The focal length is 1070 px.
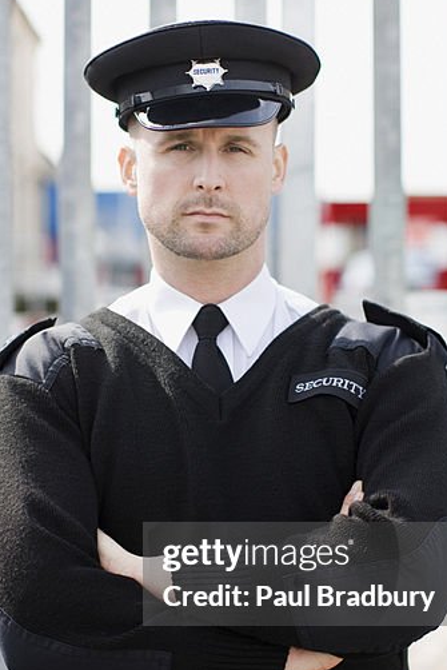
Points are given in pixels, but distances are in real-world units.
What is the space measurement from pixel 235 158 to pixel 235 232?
141mm

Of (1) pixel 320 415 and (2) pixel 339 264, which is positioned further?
(2) pixel 339 264

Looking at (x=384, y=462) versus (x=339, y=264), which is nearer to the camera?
(x=384, y=462)

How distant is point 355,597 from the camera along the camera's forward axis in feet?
5.65

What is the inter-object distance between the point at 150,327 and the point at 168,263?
0.12 m

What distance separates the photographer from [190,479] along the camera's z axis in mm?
1828

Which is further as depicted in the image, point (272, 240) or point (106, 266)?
point (106, 266)

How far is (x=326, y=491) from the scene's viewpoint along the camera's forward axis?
1871 mm

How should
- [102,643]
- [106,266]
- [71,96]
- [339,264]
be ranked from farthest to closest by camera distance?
1. [339,264]
2. [106,266]
3. [71,96]
4. [102,643]

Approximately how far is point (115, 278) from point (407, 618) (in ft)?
64.1

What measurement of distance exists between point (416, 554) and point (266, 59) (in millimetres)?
951

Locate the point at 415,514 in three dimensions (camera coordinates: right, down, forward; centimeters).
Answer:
(32, 30, 176)

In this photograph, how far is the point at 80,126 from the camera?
260cm

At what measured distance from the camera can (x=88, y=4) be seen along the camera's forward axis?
102 inches

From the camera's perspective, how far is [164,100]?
196 cm

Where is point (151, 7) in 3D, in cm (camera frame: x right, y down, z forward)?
(-17, -79, 259)

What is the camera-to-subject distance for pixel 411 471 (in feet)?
5.88

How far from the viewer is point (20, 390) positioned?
1.88 m

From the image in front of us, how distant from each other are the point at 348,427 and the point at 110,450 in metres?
0.42

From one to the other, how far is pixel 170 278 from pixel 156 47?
1.40 feet

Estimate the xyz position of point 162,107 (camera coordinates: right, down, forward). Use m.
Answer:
(-0.11, -0.42, 1.97)

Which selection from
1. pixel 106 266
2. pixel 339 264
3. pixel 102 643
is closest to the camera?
pixel 102 643

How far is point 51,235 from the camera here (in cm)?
2707
